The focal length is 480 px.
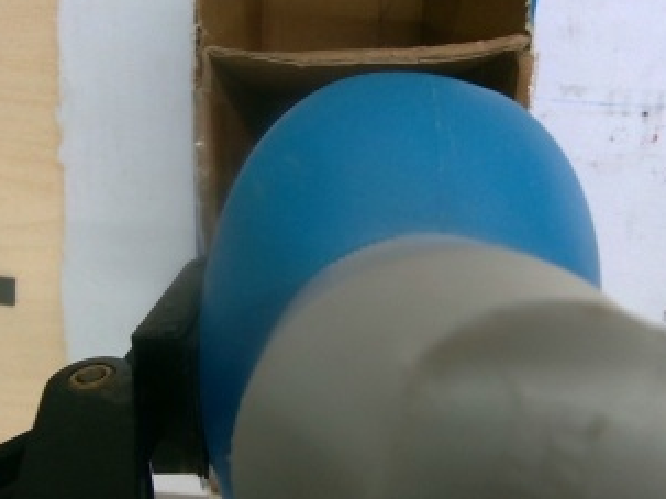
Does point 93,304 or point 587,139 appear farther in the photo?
point 93,304

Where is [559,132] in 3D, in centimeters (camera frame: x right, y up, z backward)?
(14.5, 7.4, -30.9)

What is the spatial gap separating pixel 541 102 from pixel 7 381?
0.429m

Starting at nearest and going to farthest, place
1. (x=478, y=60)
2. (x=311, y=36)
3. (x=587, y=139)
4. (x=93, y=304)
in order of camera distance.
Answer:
(x=478, y=60)
(x=311, y=36)
(x=587, y=139)
(x=93, y=304)

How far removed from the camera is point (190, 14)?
0.968 ft

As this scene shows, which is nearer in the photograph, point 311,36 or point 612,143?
point 311,36

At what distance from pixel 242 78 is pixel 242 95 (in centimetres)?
2.6

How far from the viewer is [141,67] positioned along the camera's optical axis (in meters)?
0.300

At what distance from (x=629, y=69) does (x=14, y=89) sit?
39.8 cm

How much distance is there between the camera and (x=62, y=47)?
0.299 m

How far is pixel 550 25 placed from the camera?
29.6 centimetres

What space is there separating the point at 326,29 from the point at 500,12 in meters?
0.154

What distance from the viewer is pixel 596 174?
0.314 meters

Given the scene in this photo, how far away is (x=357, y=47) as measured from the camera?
0.293m

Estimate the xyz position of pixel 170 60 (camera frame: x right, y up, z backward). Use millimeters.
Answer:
(-103, 120, -299)

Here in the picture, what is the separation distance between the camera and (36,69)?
12.12 inches

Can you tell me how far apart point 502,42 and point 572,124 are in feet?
0.643

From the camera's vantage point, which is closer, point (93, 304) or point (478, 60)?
point (478, 60)

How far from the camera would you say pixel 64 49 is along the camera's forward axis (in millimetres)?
299

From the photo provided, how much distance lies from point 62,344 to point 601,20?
427 millimetres

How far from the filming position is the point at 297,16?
0.286 meters

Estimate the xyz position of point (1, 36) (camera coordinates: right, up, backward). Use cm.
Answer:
(-21.7, 14.0, -30.5)

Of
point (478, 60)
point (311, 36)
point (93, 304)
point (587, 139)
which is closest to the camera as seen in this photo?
point (478, 60)
